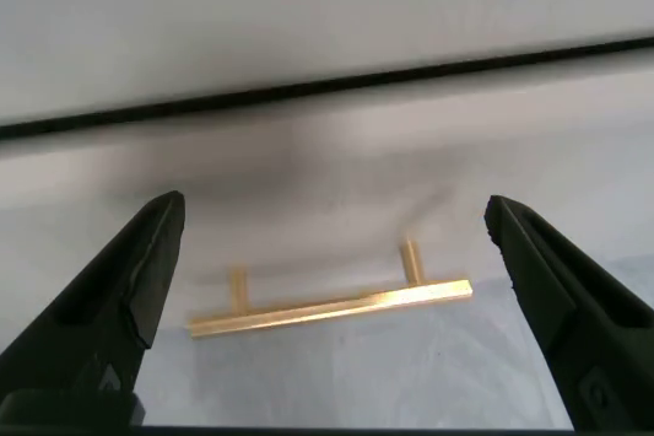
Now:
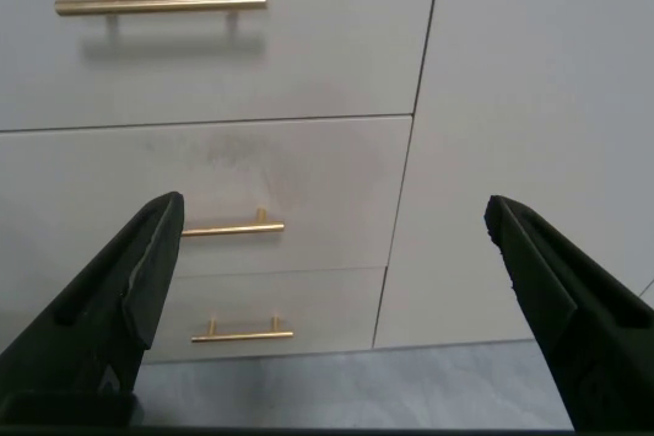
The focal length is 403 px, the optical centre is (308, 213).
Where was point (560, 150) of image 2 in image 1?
out of view
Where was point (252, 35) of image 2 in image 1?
out of view
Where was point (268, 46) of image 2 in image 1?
out of view
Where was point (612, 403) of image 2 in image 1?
on the gripper
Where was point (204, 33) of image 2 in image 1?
out of view
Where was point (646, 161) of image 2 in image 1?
out of view
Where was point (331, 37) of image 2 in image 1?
out of view
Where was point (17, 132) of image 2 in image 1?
out of view
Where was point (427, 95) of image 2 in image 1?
out of view
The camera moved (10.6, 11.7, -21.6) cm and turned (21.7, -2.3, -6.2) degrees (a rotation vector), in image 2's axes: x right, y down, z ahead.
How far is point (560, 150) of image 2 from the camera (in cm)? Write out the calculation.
Same point in image 1: out of view, so can't triangulate
Depth ≈ 47.0 cm
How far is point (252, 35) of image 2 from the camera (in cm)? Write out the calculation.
Same point in image 1: out of view, so can't triangulate
Depth ≈ 34.2 cm
